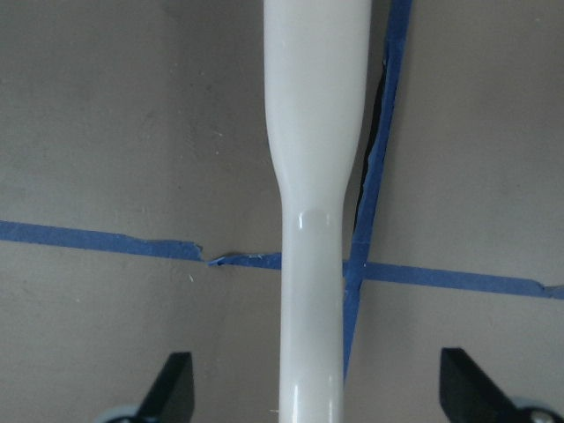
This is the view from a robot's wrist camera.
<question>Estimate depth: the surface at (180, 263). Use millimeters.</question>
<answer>213</answer>
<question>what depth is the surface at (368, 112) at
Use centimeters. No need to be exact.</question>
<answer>20</answer>
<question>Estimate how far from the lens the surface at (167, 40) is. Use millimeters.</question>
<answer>190</answer>
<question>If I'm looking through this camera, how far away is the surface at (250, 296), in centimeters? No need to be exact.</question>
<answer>22</answer>
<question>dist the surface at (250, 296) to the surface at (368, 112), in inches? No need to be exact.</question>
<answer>4</answer>
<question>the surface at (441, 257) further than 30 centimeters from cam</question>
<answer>No.</answer>
